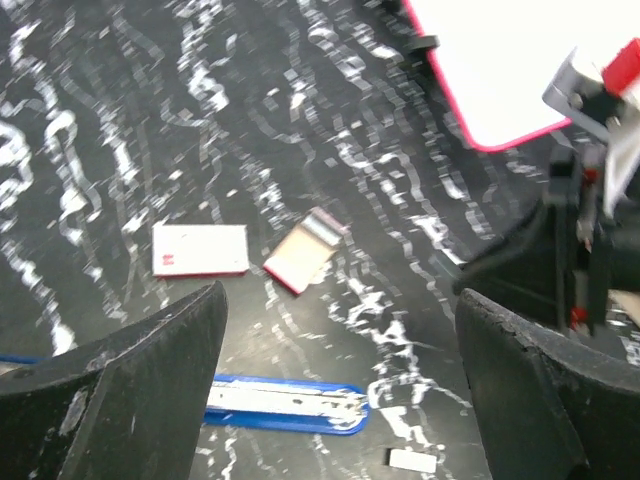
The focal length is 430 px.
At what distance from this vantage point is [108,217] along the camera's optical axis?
0.347 metres

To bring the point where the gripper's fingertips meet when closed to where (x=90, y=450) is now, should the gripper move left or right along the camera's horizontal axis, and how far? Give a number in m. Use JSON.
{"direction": "left", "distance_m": 0.045}

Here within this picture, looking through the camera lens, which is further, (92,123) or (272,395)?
(92,123)

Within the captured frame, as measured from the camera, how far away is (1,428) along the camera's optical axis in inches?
2.21

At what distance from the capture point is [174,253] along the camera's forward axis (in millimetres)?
337

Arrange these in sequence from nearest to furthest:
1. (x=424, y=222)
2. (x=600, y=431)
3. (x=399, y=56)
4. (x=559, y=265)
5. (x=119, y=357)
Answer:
1. (x=600, y=431)
2. (x=119, y=357)
3. (x=559, y=265)
4. (x=424, y=222)
5. (x=399, y=56)

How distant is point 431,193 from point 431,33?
0.181 meters

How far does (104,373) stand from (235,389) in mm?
230

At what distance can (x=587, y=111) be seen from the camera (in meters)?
0.193

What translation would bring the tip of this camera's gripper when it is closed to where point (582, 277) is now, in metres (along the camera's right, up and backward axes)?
(0.139, -0.002, -0.080)

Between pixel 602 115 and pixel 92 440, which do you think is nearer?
pixel 92 440

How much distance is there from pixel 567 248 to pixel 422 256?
185 millimetres

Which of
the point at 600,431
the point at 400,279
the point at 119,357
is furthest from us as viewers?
the point at 400,279

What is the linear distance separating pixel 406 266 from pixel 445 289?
4.3 centimetres

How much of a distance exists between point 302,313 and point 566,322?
0.633 feet

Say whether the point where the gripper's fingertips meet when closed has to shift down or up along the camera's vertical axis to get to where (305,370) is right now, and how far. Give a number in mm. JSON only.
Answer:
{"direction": "down", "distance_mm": 82}

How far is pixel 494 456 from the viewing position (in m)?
0.108

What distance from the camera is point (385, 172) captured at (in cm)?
43.5

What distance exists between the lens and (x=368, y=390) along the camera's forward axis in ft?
1.123

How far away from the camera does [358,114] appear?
0.458 meters

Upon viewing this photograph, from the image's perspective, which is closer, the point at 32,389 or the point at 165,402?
the point at 32,389

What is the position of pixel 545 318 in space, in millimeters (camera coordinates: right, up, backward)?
(144, -50, -267)

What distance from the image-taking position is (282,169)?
405 mm

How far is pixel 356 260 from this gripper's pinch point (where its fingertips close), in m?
0.239

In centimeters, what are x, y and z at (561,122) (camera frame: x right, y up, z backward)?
(22.6, 11.0, -38.9)

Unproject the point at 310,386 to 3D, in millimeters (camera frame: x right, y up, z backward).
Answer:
(-6, -107, -315)

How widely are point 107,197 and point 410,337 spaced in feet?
0.901
